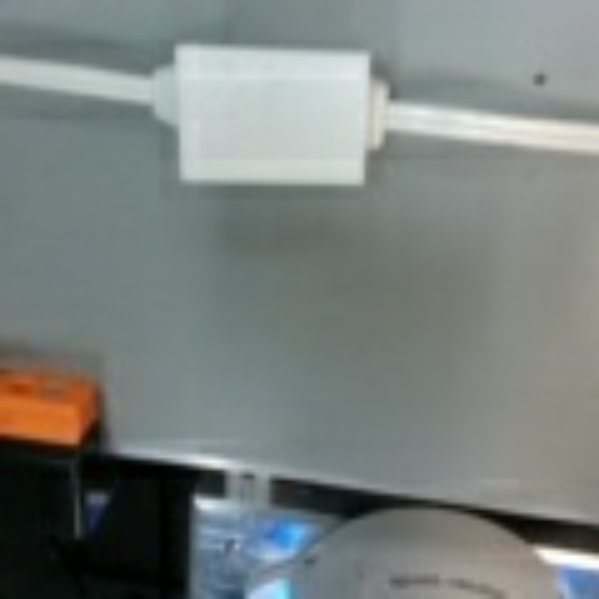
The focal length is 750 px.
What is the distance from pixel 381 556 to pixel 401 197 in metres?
0.20

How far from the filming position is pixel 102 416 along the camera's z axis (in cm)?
24.6

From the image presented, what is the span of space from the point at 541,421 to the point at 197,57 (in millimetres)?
141

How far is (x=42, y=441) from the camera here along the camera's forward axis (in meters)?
0.23

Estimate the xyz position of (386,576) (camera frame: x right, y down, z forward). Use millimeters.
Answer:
(28, 115, 345)

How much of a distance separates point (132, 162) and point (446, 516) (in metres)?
0.24

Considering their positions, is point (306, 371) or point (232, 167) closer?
point (232, 167)

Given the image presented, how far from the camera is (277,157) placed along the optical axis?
0.18 meters

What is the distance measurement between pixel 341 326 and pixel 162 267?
56 mm

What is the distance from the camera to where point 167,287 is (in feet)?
0.74

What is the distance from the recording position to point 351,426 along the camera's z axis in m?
0.24

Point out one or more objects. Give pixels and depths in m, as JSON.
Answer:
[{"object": "block", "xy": [272, 112], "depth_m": 0.175}]

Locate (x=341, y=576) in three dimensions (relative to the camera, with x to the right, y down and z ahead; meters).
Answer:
(0.008, 0.119, 0.355)

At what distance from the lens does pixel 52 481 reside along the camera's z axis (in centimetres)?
24.0

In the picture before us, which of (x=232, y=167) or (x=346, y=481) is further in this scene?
(x=346, y=481)

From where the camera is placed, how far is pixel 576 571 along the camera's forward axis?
38.1 centimetres

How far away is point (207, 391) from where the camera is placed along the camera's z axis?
237 mm

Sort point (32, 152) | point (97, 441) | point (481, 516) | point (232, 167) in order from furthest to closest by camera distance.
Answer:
point (481, 516)
point (97, 441)
point (32, 152)
point (232, 167)
